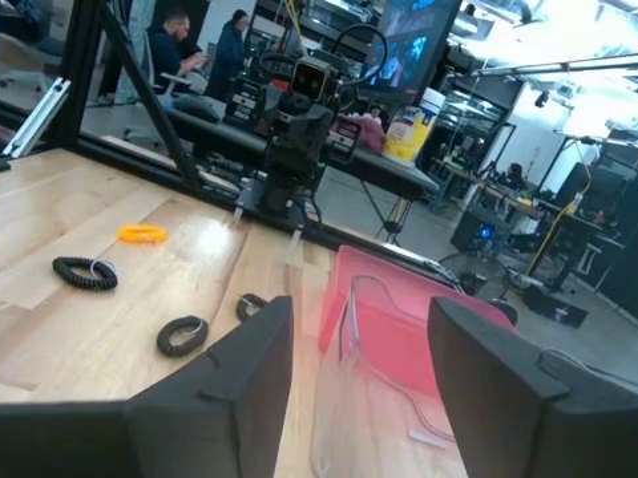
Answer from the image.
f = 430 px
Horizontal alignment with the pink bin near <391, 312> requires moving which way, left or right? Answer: Right
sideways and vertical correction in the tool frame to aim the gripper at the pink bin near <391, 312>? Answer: Right by 2.2 inches and down by 6.4 inches
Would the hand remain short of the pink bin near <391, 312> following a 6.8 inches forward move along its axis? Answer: Yes
